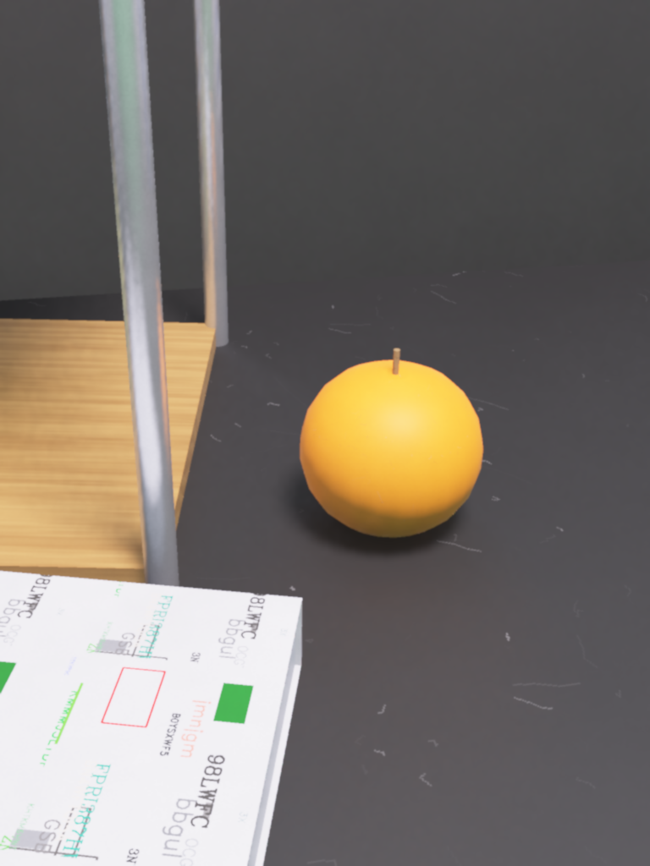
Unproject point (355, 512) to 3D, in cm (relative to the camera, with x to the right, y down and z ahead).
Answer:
(1.2, 3.1, 41.4)

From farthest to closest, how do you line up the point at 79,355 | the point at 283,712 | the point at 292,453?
the point at 79,355 > the point at 292,453 > the point at 283,712

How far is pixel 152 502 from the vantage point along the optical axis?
0.38m

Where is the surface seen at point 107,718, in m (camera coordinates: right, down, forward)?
(-0.063, 0.082, 0.311)

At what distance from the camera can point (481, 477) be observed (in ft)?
1.58

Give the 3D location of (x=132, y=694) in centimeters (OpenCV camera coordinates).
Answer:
(-5.7, 7.7, 31.9)

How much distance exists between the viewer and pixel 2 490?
44.4cm

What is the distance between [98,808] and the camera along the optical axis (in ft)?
0.93

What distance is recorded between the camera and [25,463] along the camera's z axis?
1.520ft

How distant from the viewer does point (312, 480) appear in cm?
42.2

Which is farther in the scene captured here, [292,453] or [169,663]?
[292,453]

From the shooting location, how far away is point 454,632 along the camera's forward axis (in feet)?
1.28

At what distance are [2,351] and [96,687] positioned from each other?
0.913 ft

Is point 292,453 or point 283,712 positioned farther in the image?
point 292,453

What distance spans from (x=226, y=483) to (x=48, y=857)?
221 millimetres

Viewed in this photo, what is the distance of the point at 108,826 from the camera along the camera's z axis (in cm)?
27.8

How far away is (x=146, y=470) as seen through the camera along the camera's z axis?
373mm

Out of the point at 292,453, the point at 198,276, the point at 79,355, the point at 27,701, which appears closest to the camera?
the point at 27,701

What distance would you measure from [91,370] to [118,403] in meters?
0.04

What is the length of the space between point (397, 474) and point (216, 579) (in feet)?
0.27

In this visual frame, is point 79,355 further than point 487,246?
No

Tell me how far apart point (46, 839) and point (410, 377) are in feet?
0.71

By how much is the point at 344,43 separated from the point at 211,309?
35.9cm
